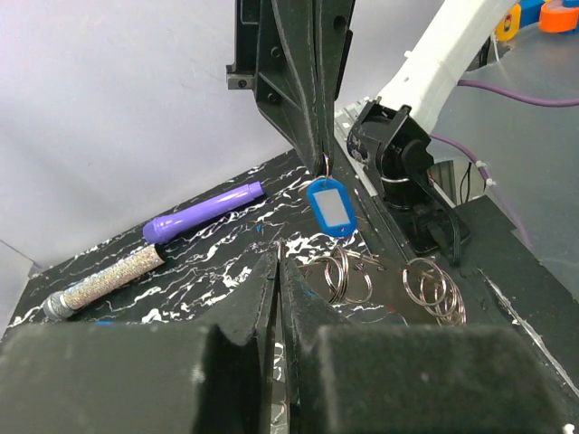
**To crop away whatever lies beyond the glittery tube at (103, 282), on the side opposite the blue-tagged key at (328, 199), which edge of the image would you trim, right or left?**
left

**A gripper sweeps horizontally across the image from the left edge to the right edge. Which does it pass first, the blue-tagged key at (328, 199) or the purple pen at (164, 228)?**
the purple pen

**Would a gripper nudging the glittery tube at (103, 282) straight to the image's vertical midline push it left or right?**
right

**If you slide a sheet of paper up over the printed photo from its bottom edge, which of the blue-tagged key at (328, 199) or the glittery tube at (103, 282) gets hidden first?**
the glittery tube

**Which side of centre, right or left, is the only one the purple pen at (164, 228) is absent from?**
right

